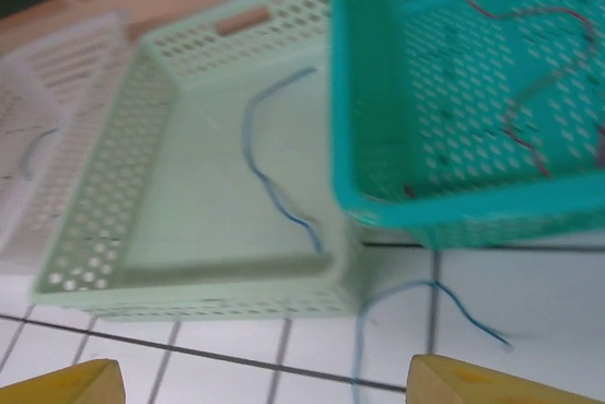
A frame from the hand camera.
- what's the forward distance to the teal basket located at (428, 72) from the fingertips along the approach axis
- 33.8 centimeters ahead.
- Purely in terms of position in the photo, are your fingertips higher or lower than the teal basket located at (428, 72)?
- In the photo, the fingertips appear lower than the teal basket located at (428, 72).
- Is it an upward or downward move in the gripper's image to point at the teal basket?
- Shift up, then it points at the teal basket.
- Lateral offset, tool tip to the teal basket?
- Close to 15.3 centimeters to the right.
